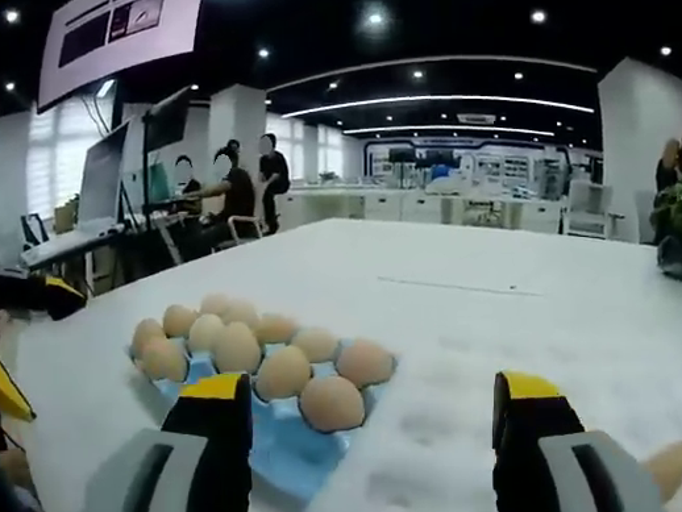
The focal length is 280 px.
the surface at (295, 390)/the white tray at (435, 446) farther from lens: the surface at (295, 390)
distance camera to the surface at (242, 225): 208 cm
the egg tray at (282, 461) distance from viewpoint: 13 cm
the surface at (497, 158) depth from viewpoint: 442 cm
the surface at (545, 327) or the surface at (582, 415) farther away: the surface at (545, 327)
